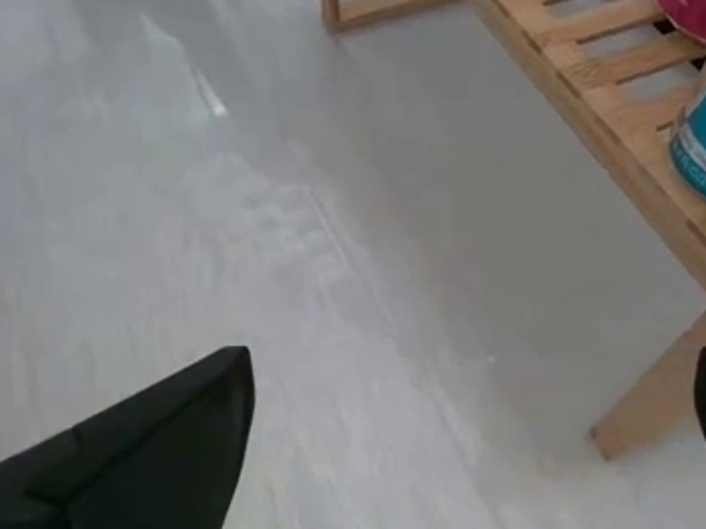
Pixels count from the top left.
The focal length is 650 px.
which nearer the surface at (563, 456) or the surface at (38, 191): The surface at (563, 456).
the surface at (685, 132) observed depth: 212 mm.
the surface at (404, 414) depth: 353 mm.
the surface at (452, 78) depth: 495 mm.
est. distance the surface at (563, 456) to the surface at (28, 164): 386 mm.
